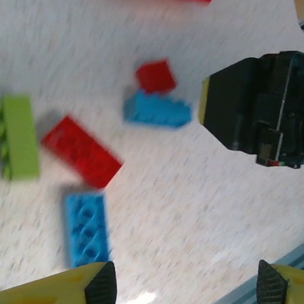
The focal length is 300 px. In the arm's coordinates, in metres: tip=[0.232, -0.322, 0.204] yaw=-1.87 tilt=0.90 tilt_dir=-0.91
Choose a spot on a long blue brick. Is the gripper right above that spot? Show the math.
Long blue brick: pixel (157, 109)
Where the gripper would land: (52, 251)
Offset right in the picture ≈ 0.076 m
Offset up in the picture ≈ 0.131 m
Picture right, in the arm's axes = (cos(yaw), sin(yaw)) = (cos(-1.87), sin(-1.87)) = (-0.295, -0.956)
Picture up, in the arm's axes = (-sin(yaw), cos(yaw)) = (0.956, -0.295)
Move = offset right × picture right + offset up × picture up = 0.076 × (-0.295, -0.956) + 0.131 × (0.956, -0.295) = (0.103, -0.111) m
Goal = tip + move = (0.232, -0.322) + (0.103, -0.111) = (0.335, -0.433) m
Length of the move = √(0.103² + (-0.111)²) = 0.151 m
Lined up (within 0.02 m)? 0.151 ≥ 0.02, so no
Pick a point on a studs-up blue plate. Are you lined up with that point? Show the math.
Studs-up blue plate: pixel (86, 228)
Where the gripper would land: (52, 251)
Offset right in the picture ≈ 0.020 m
Offset up in the picture ≈ 0.019 m
Picture right, in the arm's axes = (cos(yaw), sin(yaw)) = (cos(-1.87), sin(-1.87)) = (-0.295, -0.956)
Picture up, in the arm's axes = (-sin(yaw), cos(yaw)) = (0.956, -0.295)
Move = offset right × picture right + offset up × picture up = 0.020 × (-0.295, -0.956) + 0.019 × (0.956, -0.295) = (0.012, -0.025) m
Goal = tip + move = (0.232, -0.322) + (0.012, -0.025) = (0.244, -0.347) m
Length of the move = √(0.012² + (-0.025)²) = 0.028 m
Lined up (within 0.02 m)? 0.028 ≥ 0.02, so no
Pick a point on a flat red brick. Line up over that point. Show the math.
Flat red brick: pixel (81, 150)
Where the gripper would land: (52, 251)
Offset right in the picture ≈ 0.011 m
Offset up in the picture ≈ 0.083 m
Picture right, in the arm's axes = (cos(yaw), sin(yaw)) = (cos(-1.87), sin(-1.87)) = (-0.295, -0.956)
Picture up, in the arm's axes = (-sin(yaw), cos(yaw)) = (0.956, -0.295)
Move = offset right × picture right + offset up × picture up = 0.011 × (-0.295, -0.956) + 0.083 × (0.956, -0.295) = (0.076, -0.035) m
Goal = tip + move = (0.232, -0.322) + (0.076, -0.035) = (0.308, -0.357) m
Length of the move = √(0.076² + (-0.035)²) = 0.084 m
Already lined up (within 0.02 m)? 0.084 ≥ 0.02, so no
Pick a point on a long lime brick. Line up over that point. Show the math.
Long lime brick: pixel (17, 135)
Where the gripper would land: (52, 251)
Offset right in the picture ≈ -0.039 m
Offset up in the picture ≈ 0.083 m
Picture right, in the arm's axes = (cos(yaw), sin(yaw)) = (cos(-1.87), sin(-1.87)) = (-0.295, -0.956)
Picture up, in the arm's axes = (-sin(yaw), cos(yaw)) = (0.956, -0.295)
Move = offset right × picture right + offset up × picture up = -0.039 × (-0.295, -0.956) + 0.083 × (0.956, -0.295) = (0.091, 0.013) m
Goal = tip + move = (0.232, -0.322) + (0.091, 0.013) = (0.323, -0.309) m
Length of the move = √(0.091² + 0.013²) = 0.092 m
Already lined up (within 0.02 m)? 0.092 ≥ 0.02, so no
